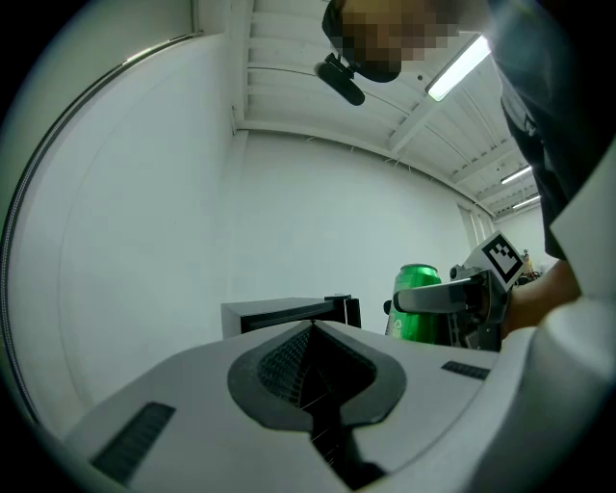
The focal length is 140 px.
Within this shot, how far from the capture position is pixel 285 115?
1.32 meters

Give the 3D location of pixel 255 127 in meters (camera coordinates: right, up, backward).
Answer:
(-0.580, 1.293, -1.279)

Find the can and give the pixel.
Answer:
[415,327]

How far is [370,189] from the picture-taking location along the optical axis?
5.167ft

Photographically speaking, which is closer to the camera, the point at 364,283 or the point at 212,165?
the point at 212,165

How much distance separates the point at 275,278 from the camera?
1105 millimetres

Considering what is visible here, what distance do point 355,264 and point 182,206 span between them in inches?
53.13

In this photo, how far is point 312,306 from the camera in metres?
0.46

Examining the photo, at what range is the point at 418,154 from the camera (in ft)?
5.88

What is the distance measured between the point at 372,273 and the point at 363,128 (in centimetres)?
180.3

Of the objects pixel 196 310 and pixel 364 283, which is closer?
pixel 196 310

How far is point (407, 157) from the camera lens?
175.1 cm

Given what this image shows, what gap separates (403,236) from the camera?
60.80 inches

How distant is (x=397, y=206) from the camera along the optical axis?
1.63 meters

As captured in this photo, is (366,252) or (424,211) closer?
(366,252)

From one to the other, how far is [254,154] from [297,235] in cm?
98.1

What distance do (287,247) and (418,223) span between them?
1748mm

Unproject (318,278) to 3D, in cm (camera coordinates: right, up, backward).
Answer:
(7.9, -27.7, -118.9)
